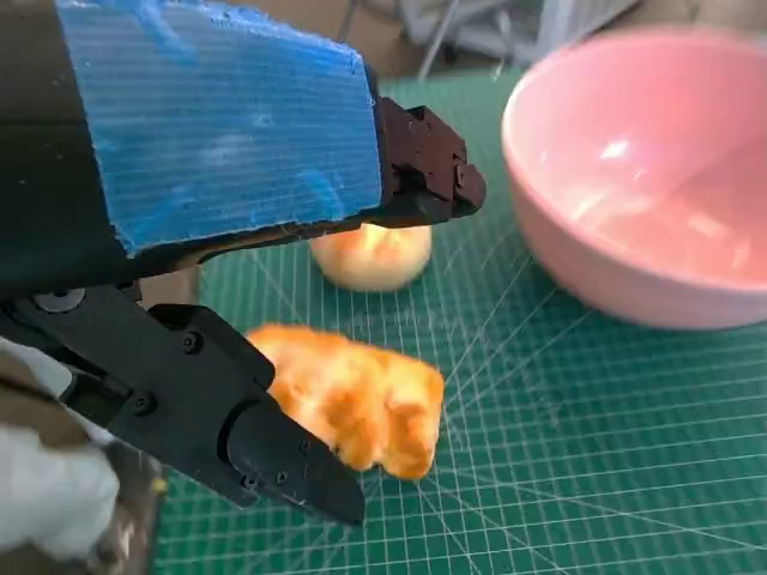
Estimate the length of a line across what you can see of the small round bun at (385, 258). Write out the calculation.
Physical span ≈ 7.2 cm
Edges: (315, 258), (428, 258)
Span in the image = 428 − 315 = 113 px
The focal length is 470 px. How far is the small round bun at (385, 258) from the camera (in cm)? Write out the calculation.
Distance from the camera = focal length × physical span / span in the image = 470 × 7.2 / 113 = 29.9 cm
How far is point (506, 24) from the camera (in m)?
1.297
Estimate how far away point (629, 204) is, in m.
0.320
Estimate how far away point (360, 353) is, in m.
0.225
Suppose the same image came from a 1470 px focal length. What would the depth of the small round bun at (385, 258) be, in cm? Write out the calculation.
Distance from the camera = focal length × physical span / span in the image = 1470 × 7.2 / 113 = 93.7 cm
